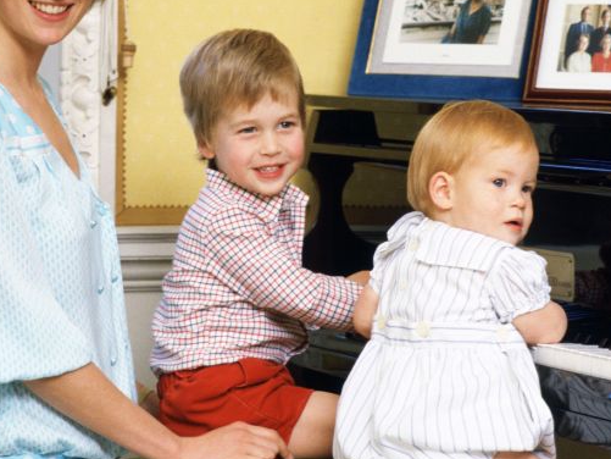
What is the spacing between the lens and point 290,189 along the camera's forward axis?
2.53 metres

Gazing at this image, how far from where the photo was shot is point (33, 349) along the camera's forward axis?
2046mm

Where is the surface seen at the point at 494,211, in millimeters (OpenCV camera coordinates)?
(282, -26, 2241)

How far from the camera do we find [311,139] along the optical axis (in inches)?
123

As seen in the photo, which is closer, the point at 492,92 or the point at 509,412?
the point at 509,412

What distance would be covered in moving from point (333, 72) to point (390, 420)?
152cm

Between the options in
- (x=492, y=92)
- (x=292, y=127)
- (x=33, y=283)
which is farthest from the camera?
(x=492, y=92)

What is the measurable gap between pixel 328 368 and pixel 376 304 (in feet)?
1.50

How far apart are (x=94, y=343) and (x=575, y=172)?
886 mm

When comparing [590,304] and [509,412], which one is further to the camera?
[590,304]

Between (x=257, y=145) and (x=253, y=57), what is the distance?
5.5 inches

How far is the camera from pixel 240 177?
2.45 meters

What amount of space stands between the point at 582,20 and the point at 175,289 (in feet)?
3.34

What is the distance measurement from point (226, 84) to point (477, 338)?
582 millimetres

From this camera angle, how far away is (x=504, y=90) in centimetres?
305

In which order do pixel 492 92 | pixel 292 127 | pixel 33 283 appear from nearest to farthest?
pixel 33 283
pixel 292 127
pixel 492 92

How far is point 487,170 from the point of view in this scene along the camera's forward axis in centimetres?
223

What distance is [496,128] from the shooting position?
224cm

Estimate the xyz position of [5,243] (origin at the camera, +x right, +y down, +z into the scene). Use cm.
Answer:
(-40, 2, 204)

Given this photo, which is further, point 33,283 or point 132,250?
point 132,250

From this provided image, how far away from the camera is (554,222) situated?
2.68m

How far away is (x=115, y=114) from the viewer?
3414 mm

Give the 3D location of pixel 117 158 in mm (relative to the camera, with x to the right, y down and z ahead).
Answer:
(-426, -162, 3447)
